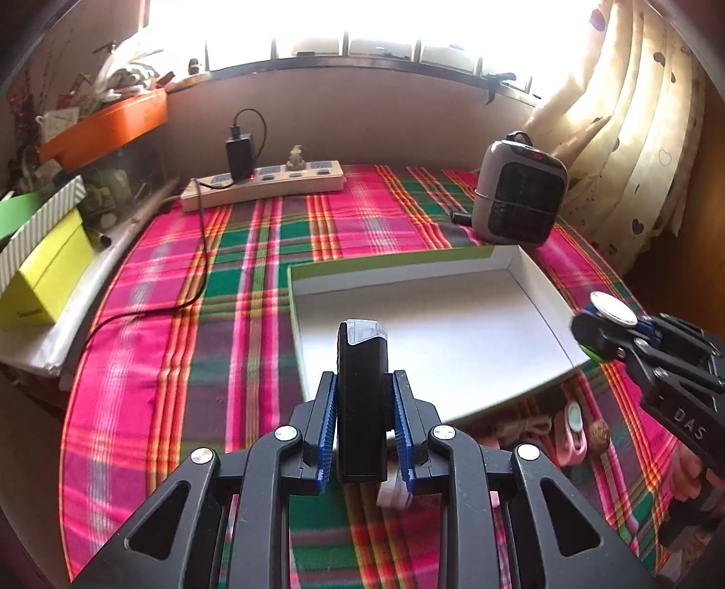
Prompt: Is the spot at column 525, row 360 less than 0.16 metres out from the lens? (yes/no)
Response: no

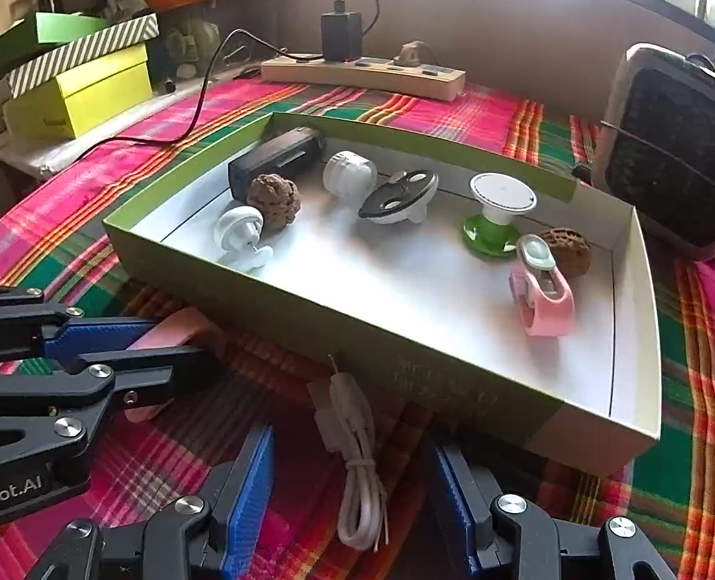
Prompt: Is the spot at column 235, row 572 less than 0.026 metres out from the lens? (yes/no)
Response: no

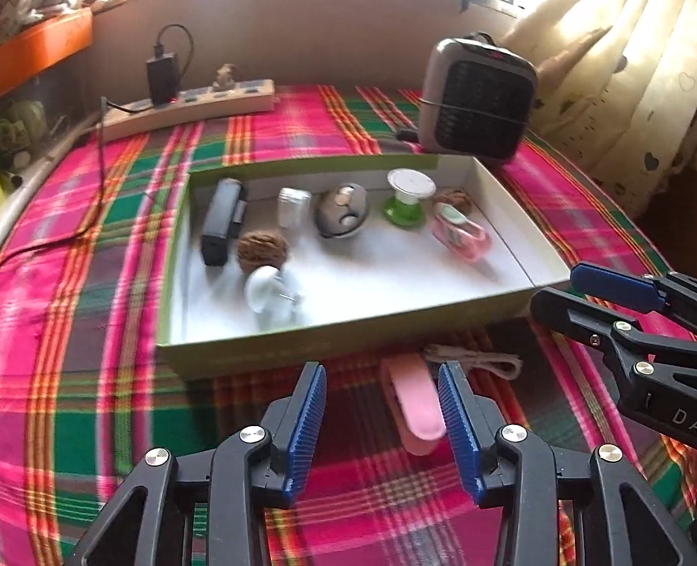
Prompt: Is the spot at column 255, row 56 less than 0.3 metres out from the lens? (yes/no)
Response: no

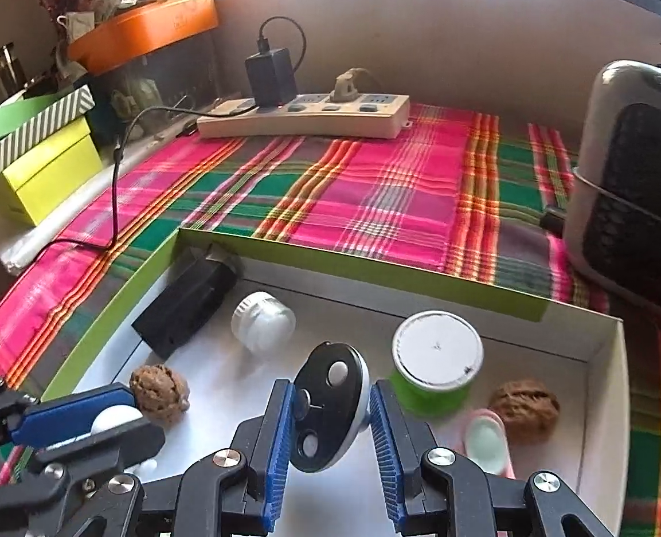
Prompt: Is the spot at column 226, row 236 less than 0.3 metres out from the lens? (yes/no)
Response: yes

